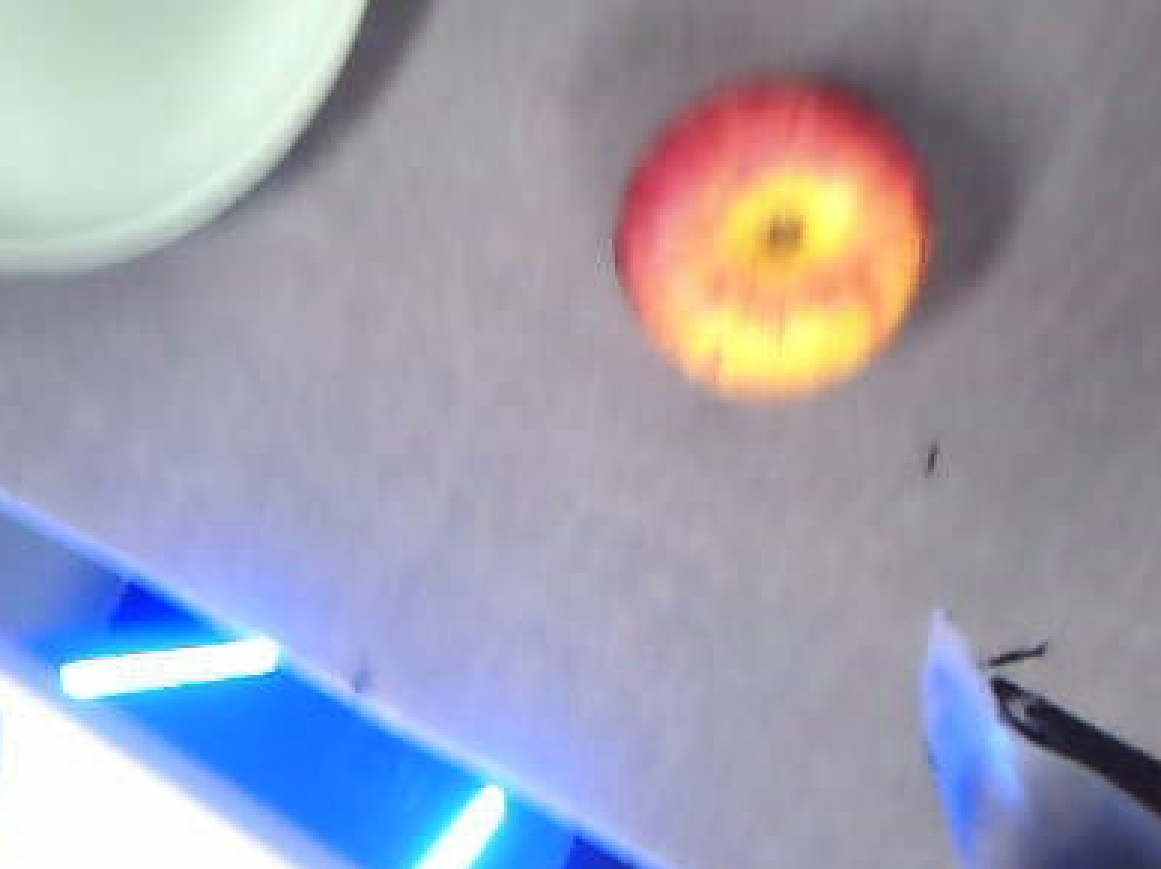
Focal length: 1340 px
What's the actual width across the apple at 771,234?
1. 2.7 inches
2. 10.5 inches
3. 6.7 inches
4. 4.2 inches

1.

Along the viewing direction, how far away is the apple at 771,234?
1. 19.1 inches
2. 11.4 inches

2.

